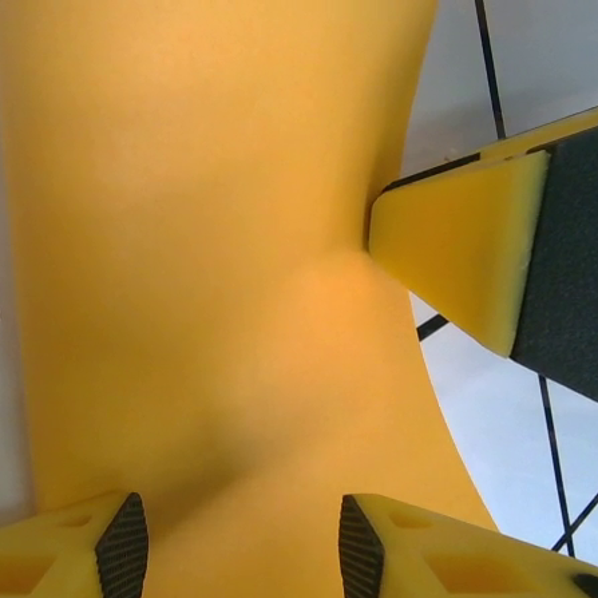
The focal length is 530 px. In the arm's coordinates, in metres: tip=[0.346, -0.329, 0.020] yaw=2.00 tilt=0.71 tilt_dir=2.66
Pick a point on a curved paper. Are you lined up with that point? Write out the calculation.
Curved paper: pixel (208, 241)
Going straight down, the gripper lands at: (208, 497)
Offset right in the picture ≈ -0.001 m
Offset up in the picture ≈ 0.050 m
Picture right, in the arm's axes = (cos(yaw), sin(yaw)) = (cos(2.00), sin(2.00)) = (-0.416, 0.909)
Picture up, in the arm's axes = (-sin(yaw), cos(yaw)) = (-0.909, -0.416)
Move = offset right · picture right + offset up · picture up = -0.001 · (-0.416, 0.909) + 0.050 · (-0.909, -0.416) = (-0.045, -0.022) m
Goal = tip + move = (0.346, -0.329) + (-0.045, -0.022) = (0.301, -0.351) m
Distance to move = √((-0.045)² + (-0.022)²) = 0.050 m
Lined up (within 0.02 m)? 0.050 ≥ 0.02, so no
